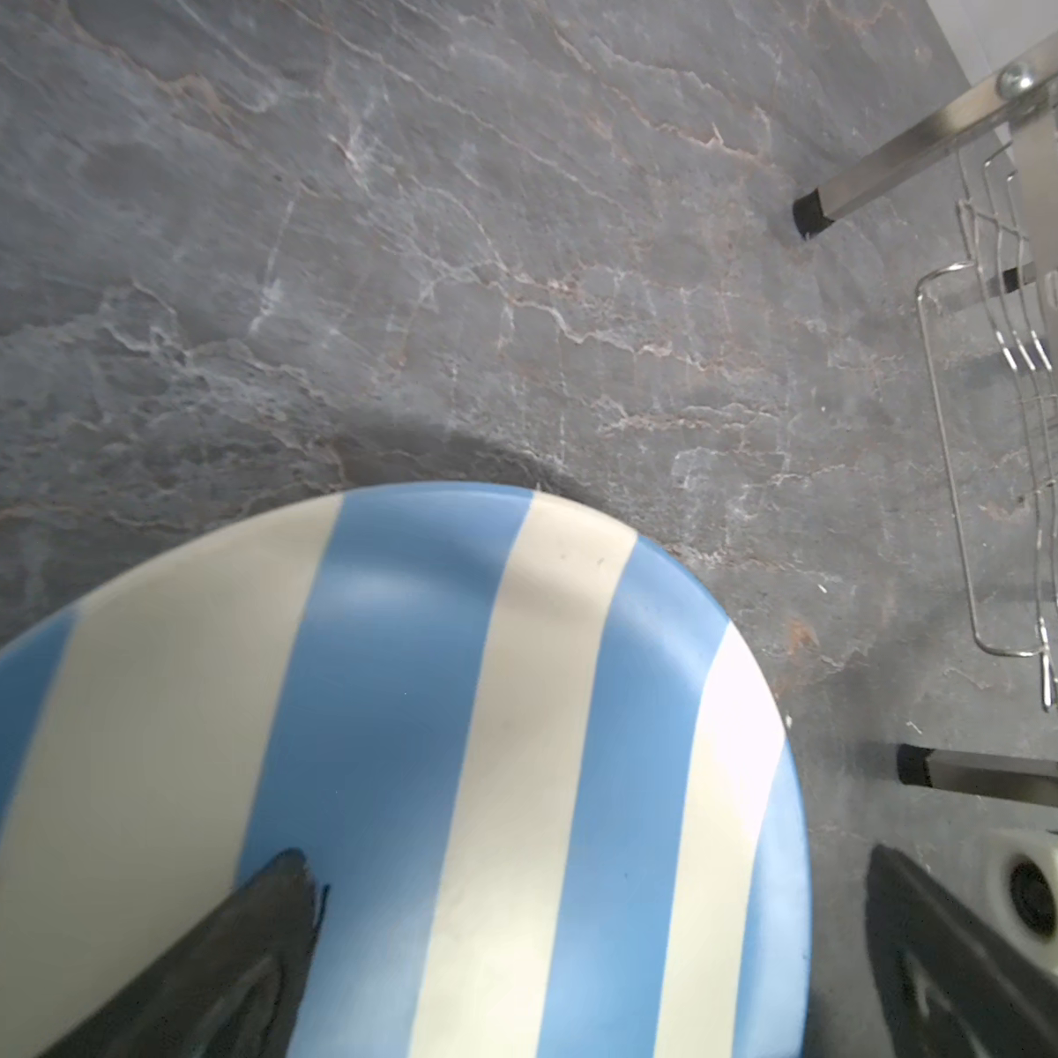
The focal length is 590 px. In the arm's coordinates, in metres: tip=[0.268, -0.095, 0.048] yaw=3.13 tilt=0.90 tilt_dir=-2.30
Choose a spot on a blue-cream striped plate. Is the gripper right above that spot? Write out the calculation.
Blue-cream striped plate: at (431, 685)
Spot straight below the gripper: (466, 823)
Error right in the image ≈ -0.009 m
Error up in the image ≈ 0.026 m
Image right, in the arm's axes = (cos(yaw), sin(yaw)) = (cos(3.13), sin(3.13)) = (-1.000, 0.012)
Image up, in the arm's axes = (-sin(yaw), cos(yaw)) = (-0.012, -1.000)
Move = error right × image right + error up × image up = -0.009 × (-1.000, 0.012) + 0.026 × (-0.012, -1.000) = (0.009, -0.026) m
Target = tip + move = (0.268, -0.095) + (0.009, -0.026) = (0.277, -0.121) m
Distance to move = √(0.009² + (-0.026)²) = 0.028 m
Lined up (within 0.02 m)? 0.028 ≥ 0.02, so no
